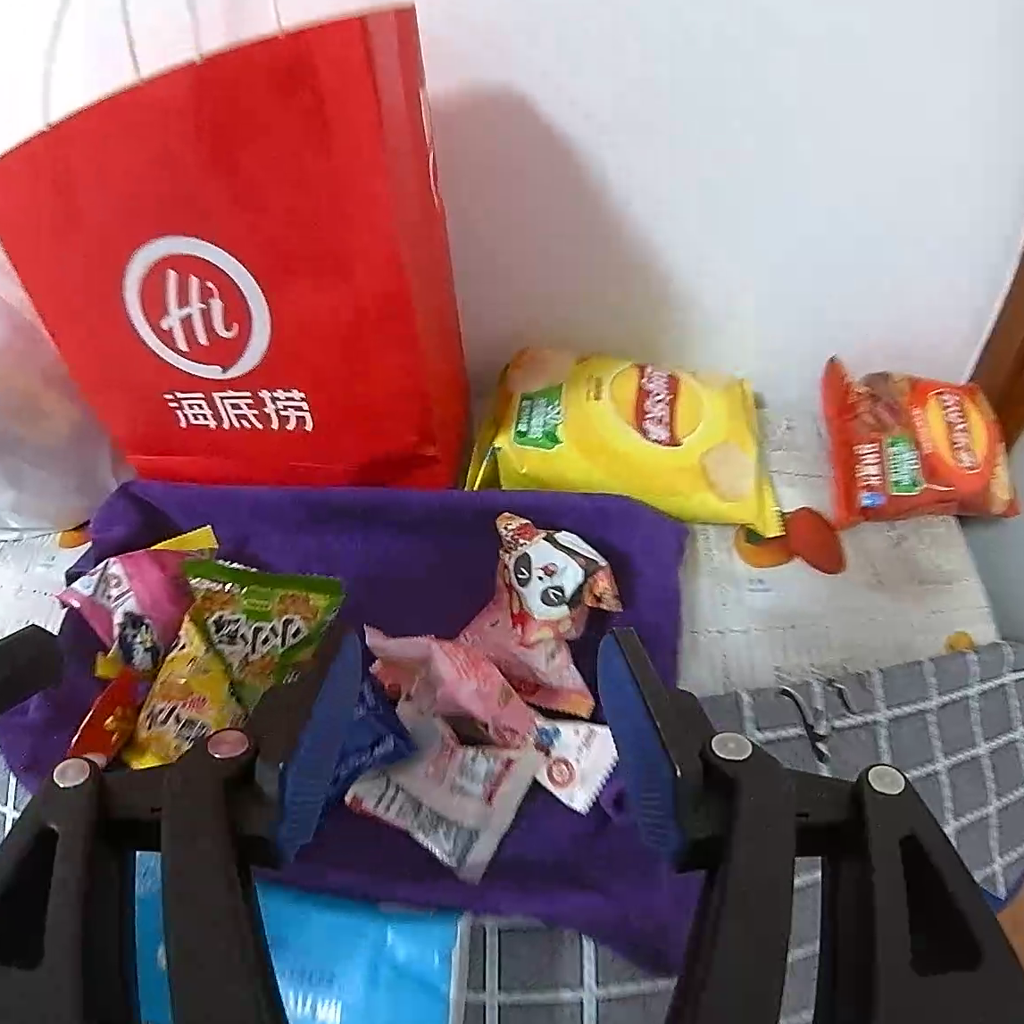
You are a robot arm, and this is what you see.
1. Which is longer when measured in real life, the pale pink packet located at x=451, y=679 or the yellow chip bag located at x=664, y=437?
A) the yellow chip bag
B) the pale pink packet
A)
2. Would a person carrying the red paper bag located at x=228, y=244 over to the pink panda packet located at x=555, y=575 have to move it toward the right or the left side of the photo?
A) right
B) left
A)
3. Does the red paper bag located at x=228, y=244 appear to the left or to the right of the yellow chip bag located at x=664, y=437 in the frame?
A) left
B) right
A)
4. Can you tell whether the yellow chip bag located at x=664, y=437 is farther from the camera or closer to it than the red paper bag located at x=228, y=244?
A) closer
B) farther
B)
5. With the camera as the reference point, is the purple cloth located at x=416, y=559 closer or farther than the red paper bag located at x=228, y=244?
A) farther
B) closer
A)
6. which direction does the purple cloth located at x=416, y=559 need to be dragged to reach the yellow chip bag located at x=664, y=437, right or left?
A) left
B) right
B)
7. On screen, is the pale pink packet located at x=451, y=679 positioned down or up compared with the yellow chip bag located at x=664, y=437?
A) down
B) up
A)
